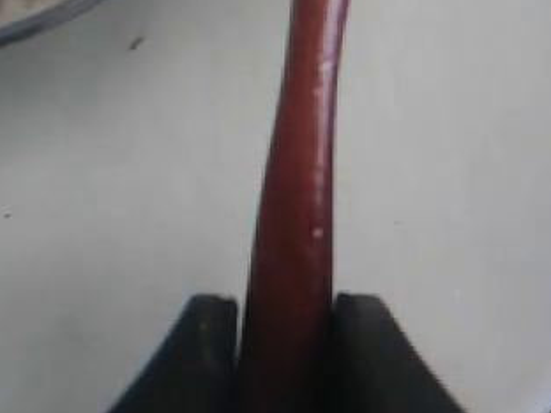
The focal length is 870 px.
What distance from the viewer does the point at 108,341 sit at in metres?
0.301

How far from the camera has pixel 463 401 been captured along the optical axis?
541 millimetres

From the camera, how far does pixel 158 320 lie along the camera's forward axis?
1.022 ft

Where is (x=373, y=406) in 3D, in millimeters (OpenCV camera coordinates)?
(10, 20, 89)

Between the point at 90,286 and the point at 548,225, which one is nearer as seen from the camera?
the point at 90,286

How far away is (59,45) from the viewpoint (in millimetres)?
223

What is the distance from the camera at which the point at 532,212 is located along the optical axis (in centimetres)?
46.2

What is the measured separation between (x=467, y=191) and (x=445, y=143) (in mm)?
44

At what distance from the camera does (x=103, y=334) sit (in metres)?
0.297

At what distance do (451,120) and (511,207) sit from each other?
0.327 ft

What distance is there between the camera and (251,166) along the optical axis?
298mm

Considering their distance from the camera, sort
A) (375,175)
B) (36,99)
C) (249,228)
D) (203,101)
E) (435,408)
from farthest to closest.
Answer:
(375,175) > (249,228) > (203,101) > (36,99) > (435,408)

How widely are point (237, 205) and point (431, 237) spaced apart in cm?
13.4

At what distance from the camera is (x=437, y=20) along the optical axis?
31.9 cm

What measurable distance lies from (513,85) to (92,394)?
21.5 cm

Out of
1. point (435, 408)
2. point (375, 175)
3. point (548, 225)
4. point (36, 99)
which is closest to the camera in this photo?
point (435, 408)

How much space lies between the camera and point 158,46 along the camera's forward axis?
0.243 meters

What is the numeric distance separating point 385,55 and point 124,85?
108mm

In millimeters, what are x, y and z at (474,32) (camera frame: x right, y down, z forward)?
(78, -69, 338)

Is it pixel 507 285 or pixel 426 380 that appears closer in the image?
pixel 426 380

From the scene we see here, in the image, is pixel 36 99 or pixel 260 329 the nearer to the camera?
pixel 260 329

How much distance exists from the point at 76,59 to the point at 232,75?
2.17 inches

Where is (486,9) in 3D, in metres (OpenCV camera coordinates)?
(0.083, -0.077, 0.334)
